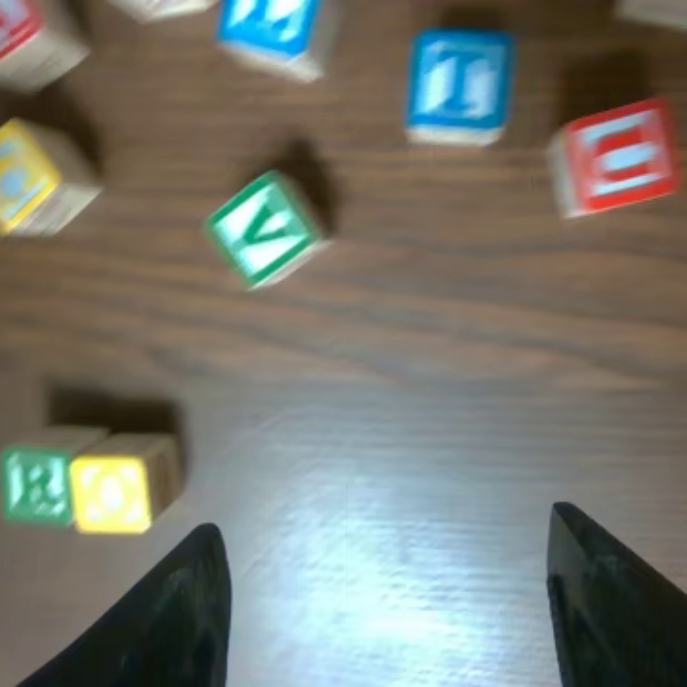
Seen through the front of a slide of this image, which side holds the cube at pixel (611, 153), left or right? right
To grab the yellow block at pixel (8, 178), should the gripper head right or left in the camera's view? left
To push the cube at pixel (611, 153) closer to the green block at pixel (264, 229), which way in the camera image should the gripper shove it, right or left? left
If the camera were level and pointing due north, would the yellow block at pixel (8, 178) be toward the west or east? west
